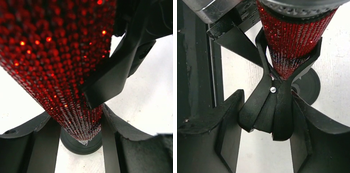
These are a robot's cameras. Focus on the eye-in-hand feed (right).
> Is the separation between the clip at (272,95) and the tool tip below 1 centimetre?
no
